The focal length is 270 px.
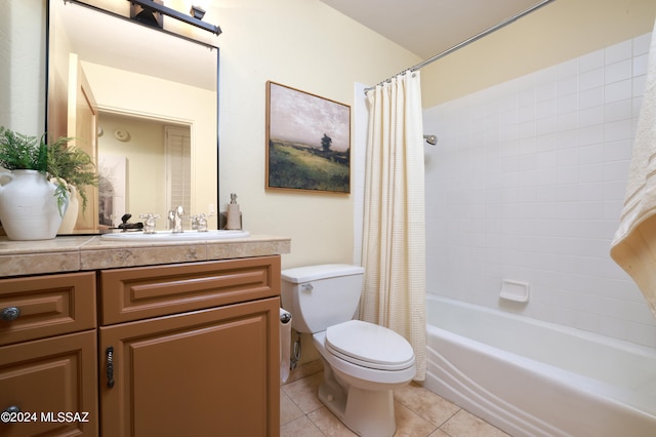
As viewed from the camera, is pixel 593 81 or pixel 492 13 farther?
pixel 492 13

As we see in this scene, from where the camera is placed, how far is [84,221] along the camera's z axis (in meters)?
1.11

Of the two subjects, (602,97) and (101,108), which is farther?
(602,97)

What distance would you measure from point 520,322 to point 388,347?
108 centimetres

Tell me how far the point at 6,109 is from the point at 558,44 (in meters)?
2.78

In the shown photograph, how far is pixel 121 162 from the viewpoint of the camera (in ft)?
3.91

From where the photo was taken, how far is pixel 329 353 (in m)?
1.32

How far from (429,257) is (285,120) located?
163 cm

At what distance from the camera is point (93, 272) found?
0.70 m

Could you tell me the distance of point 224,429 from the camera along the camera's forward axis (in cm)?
88

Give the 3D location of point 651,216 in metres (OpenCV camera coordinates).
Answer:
(0.95, 0.00, 0.80)

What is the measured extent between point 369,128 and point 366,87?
12.8 inches

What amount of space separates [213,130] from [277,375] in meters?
1.17

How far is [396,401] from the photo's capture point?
152 centimetres

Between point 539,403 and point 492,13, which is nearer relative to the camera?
point 539,403

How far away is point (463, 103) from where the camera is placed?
213cm

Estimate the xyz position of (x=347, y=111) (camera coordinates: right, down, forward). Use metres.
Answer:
(0.14, -0.77, 1.95)

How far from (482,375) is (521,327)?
598 mm

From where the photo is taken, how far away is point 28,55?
104cm

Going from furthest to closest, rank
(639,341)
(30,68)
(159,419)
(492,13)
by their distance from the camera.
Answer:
(492,13) > (639,341) > (30,68) > (159,419)

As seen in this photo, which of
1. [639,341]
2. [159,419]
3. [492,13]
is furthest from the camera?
[492,13]

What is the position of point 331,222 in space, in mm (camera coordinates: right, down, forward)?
(25, 25, 1897)

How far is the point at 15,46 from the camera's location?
102 cm
